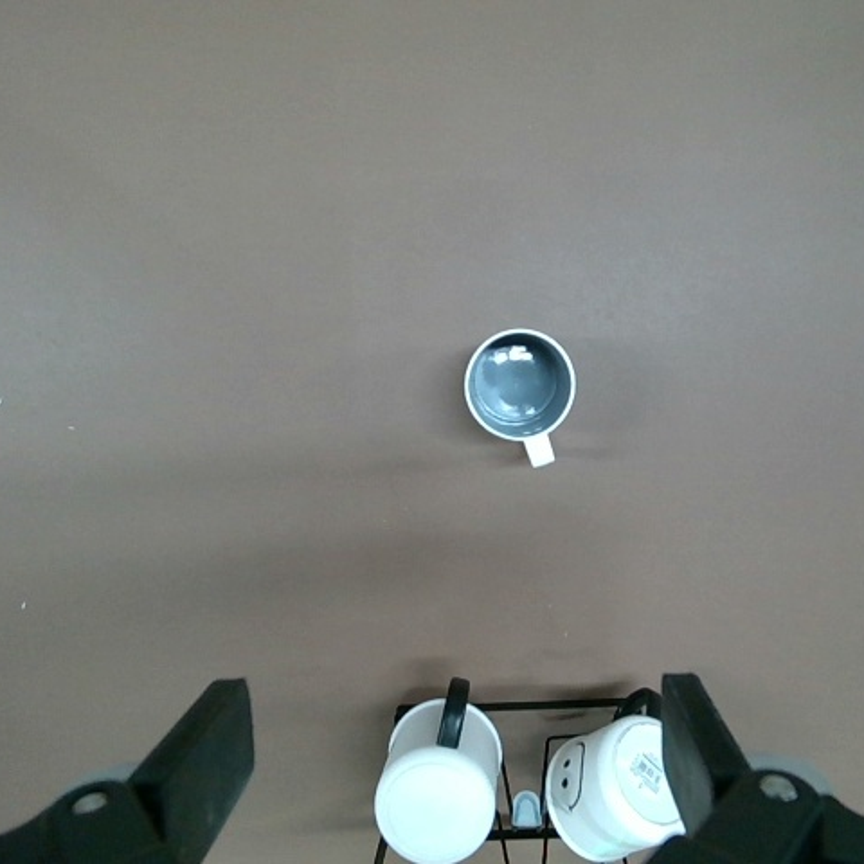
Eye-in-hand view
Suppose the mug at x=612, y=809 doesn't move. Would the gripper need to move left to come in line with it? no
Which direction, right or left, gets the cup over to the mug? right
Should the gripper go down or up in the frame to narrow its gap to the mug? down
Would the fingertips move past the cup with the gripper advancing 0.5 m? yes
Does pushing the gripper 0.2 m ahead make its fingertips undershoot the mug? yes
